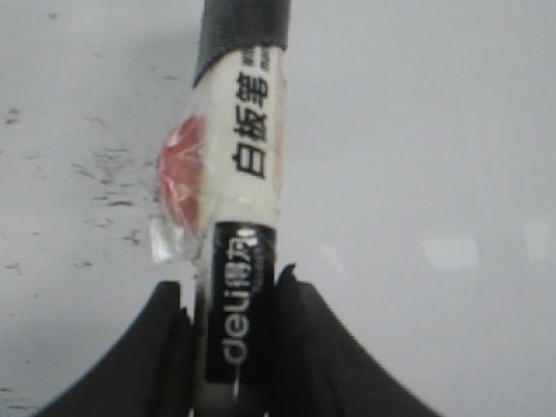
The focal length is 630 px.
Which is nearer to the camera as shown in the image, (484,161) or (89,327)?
(484,161)

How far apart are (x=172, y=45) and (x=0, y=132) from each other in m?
0.071

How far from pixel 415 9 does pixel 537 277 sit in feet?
0.437

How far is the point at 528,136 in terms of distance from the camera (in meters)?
0.247

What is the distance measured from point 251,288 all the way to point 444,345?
0.204m

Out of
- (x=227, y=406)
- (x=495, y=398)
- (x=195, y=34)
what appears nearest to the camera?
(x=227, y=406)

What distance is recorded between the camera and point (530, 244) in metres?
0.272

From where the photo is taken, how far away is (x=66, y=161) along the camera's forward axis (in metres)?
0.231

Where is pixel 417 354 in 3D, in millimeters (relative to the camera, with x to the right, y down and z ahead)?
(64, 67, 297)

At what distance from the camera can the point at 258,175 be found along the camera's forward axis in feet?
0.398

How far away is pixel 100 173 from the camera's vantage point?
0.771ft

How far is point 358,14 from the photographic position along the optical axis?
0.216 metres

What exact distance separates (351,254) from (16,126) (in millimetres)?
141

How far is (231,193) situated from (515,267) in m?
0.194

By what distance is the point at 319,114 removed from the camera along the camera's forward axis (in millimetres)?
233

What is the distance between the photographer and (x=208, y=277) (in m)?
0.116

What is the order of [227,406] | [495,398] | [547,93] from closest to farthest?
[227,406] → [547,93] → [495,398]

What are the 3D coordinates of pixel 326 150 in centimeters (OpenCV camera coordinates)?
(1.9, -2.2, 24.0)

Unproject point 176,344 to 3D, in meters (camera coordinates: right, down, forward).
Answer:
(-0.017, 0.023, 0.105)

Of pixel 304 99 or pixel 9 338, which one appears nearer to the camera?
pixel 304 99

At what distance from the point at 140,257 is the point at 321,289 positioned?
0.078 m

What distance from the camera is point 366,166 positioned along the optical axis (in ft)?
0.806

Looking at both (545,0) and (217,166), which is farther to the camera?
(545,0)
